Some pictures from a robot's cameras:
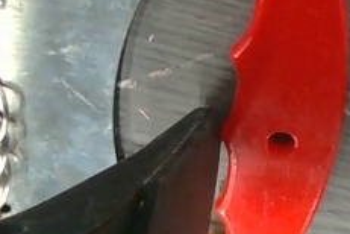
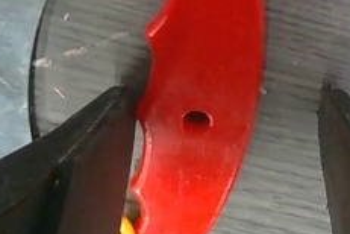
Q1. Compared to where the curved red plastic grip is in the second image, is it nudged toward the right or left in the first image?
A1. right

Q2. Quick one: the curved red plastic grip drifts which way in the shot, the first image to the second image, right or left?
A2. left

